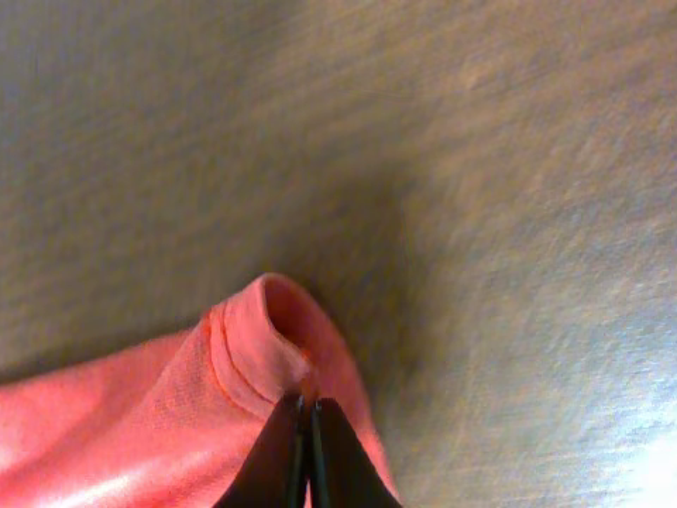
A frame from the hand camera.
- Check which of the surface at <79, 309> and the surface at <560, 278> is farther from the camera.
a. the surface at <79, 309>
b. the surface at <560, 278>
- a. the surface at <79, 309>
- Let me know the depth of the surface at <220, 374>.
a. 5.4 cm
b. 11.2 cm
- b. 11.2 cm
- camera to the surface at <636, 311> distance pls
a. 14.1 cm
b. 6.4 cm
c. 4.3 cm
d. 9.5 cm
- d. 9.5 cm
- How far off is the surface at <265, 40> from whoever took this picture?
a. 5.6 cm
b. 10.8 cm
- b. 10.8 cm
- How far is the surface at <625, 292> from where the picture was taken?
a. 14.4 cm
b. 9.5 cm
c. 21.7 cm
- b. 9.5 cm
